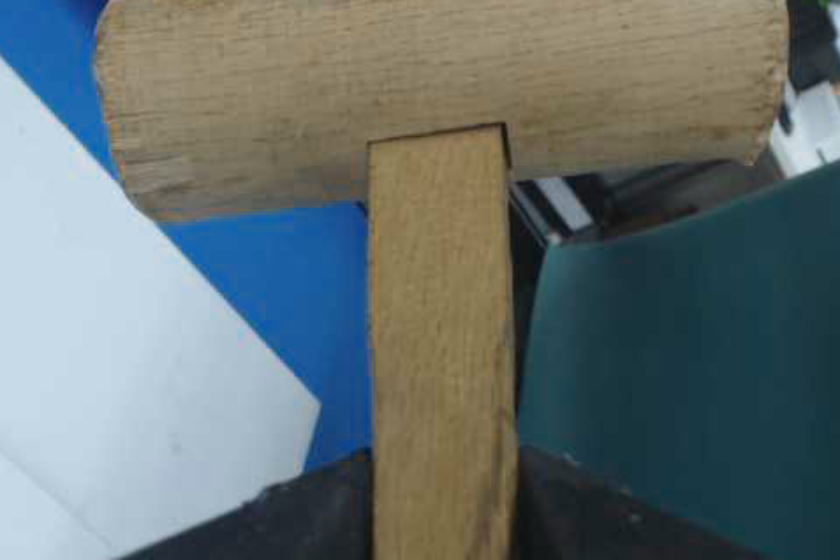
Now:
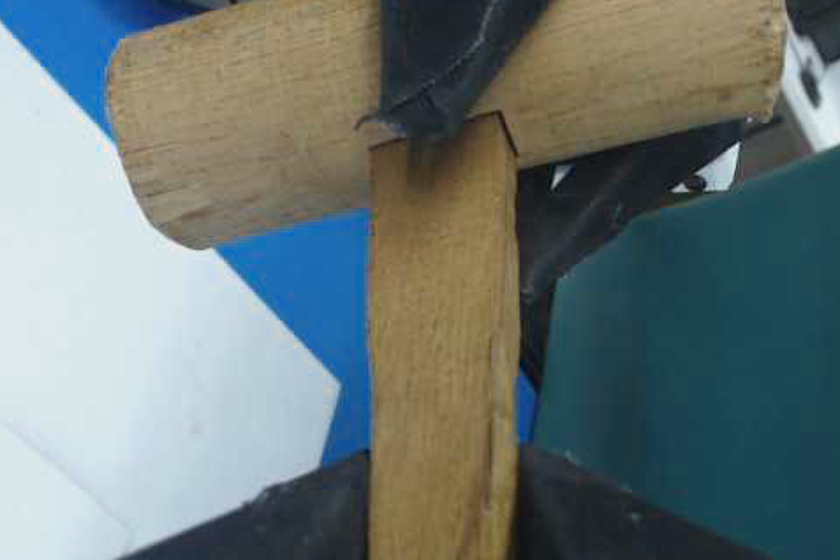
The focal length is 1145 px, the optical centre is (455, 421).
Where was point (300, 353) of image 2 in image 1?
[276, 366]
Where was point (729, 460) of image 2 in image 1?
[703, 479]
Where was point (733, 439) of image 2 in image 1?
[706, 458]
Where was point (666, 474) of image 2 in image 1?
[640, 492]
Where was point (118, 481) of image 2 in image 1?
[94, 495]
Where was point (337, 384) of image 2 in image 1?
[314, 399]
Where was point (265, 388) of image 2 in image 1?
[240, 401]
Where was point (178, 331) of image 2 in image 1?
[155, 344]
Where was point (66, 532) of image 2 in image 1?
[40, 546]
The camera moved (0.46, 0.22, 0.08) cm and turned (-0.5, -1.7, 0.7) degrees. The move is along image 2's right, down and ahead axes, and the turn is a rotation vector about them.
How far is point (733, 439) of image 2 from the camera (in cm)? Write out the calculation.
In image 1: (706, 458)
Lens distortion: small
Corrected for the turn = (706, 458) rotated by (0.5, 1.7, -0.7) degrees = (742, 445)
Parallax in x = 742 − 733 = 9 px, too small to triangulate
Depth by eye ≈ 49.5 cm
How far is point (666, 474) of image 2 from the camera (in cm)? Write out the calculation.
In image 1: (640, 492)
Lens distortion: small
Corrected for the turn = (640, 492) rotated by (0.5, 1.7, -0.7) degrees = (676, 480)
Parallax in x = 676 − 666 = 10 px
Pixels from centre = 676 − 455 = 221 px
Depth = (focal length × move right − pixels from centre × move ahead) ÷ parallax = (1145 × 0.46 − 221 × 0.08) ÷ 10 = (526.7 − 17.68) ÷ 10 = 509.02 ÷ 10 = 50.9 cm
